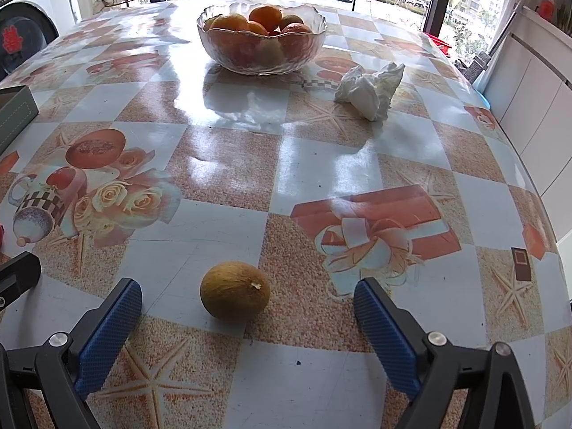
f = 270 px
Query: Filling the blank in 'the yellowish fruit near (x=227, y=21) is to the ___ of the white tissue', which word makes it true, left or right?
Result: left
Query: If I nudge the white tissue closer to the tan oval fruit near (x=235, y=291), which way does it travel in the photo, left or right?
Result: left
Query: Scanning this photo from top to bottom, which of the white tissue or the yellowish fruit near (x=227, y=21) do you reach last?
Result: the white tissue
